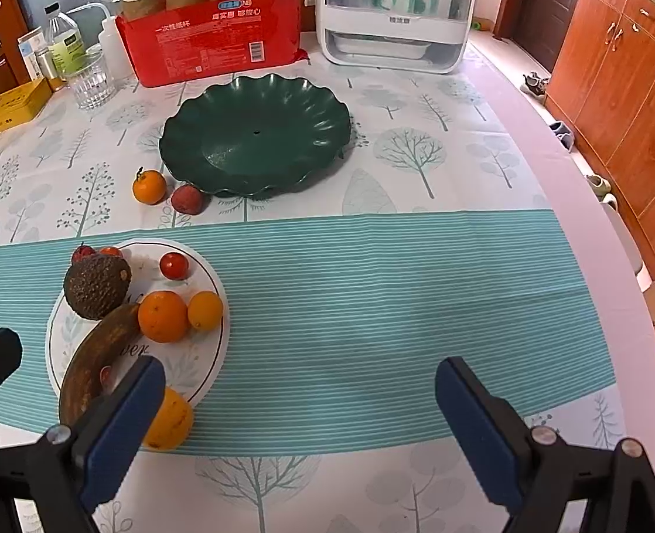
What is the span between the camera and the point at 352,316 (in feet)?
1.046

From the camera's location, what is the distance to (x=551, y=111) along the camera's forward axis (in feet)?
5.874

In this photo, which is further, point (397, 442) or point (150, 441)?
point (397, 442)

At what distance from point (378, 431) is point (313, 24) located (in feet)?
2.377

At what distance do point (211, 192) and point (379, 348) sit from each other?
0.230 m

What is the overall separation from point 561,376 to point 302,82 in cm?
49.5

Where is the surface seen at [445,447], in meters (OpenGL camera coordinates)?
(0.100, -0.149, -0.259)

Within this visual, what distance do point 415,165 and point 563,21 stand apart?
281.4 cm

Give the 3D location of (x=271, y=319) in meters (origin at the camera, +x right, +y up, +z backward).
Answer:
(-0.049, -0.048, -0.314)

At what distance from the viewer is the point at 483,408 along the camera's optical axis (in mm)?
85

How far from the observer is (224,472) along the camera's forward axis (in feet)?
0.796

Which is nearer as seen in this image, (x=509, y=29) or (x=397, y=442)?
(x=397, y=442)

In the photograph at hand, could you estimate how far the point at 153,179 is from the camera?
358 millimetres

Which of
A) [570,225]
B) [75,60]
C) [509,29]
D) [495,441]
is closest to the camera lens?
[495,441]

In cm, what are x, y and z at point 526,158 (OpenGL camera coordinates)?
(29.1, 15.2, -44.5)

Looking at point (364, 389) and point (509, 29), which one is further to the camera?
point (509, 29)

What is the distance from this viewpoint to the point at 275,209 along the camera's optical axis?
14.88 inches

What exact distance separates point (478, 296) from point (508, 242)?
0.278 feet

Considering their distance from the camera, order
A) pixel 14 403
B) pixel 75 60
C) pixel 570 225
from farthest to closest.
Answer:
pixel 75 60
pixel 570 225
pixel 14 403

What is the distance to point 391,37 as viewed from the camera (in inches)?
19.02

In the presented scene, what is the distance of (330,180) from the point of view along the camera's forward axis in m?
0.402

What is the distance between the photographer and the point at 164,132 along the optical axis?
408mm

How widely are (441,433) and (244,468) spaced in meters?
0.162
